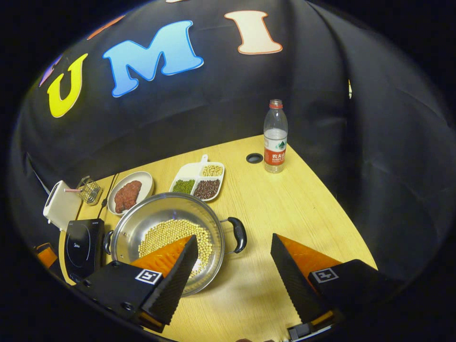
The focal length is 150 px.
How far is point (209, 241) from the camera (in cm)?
27.3
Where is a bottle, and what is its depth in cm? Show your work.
Location: (276, 122)
Opposite edges: (263, 136), (287, 136)
Size in pixels = 287 - 263 = 24 px
True size ≈ 5.8 cm
Depth = focal length · true size / size in pixels = 150 · 5.8 / 24 = 36.2 cm
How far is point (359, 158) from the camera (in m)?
0.460
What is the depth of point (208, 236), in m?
0.280
